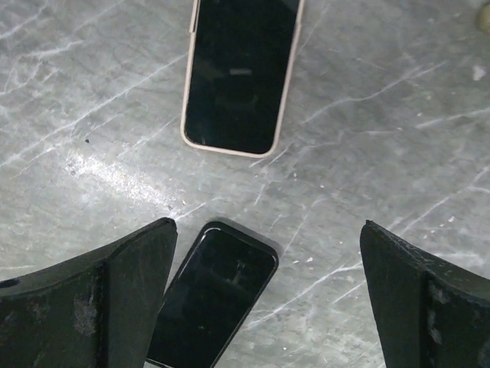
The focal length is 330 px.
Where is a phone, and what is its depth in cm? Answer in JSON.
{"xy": [243, 30], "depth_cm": 23.9}
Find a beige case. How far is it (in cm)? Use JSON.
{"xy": [194, 21], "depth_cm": 23.6}
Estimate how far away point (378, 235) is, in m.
0.12
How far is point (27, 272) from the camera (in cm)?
27.7
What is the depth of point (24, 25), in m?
0.23
